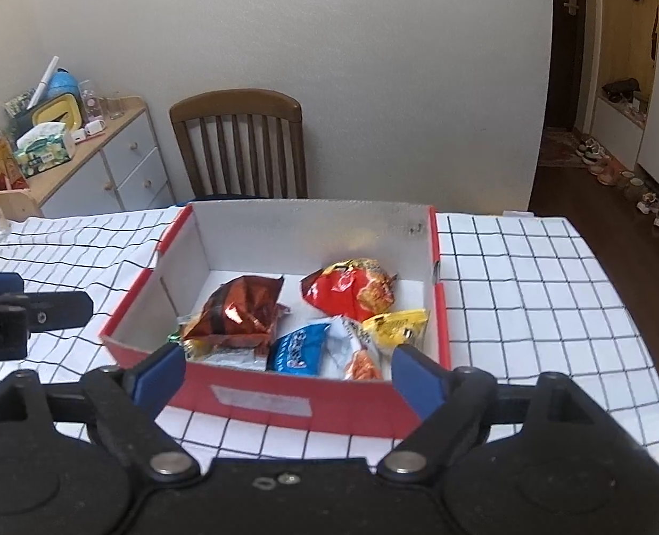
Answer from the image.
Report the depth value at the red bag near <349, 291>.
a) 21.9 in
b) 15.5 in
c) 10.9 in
b) 15.5 in
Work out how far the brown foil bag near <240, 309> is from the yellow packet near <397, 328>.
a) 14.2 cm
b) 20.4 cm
a) 14.2 cm
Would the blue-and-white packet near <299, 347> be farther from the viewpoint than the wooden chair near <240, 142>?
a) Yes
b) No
b) No
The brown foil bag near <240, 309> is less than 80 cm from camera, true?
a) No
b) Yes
b) Yes
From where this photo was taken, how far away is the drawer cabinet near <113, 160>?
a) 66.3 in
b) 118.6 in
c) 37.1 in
c) 37.1 in
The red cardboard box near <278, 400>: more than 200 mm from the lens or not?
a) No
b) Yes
b) Yes
